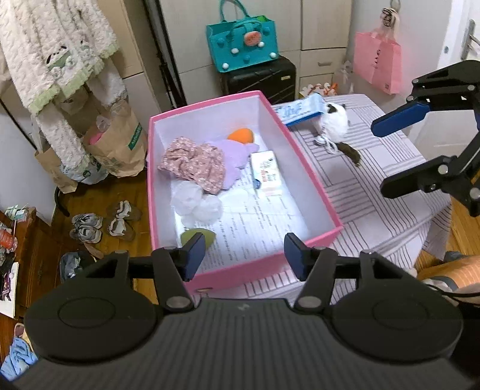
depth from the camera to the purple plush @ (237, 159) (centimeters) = 39
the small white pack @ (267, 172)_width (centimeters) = 4
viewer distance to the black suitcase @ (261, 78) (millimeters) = 918
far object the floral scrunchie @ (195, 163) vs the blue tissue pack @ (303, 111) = blue tissue pack
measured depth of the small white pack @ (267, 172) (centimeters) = 38
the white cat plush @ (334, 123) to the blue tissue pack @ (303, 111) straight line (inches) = 3
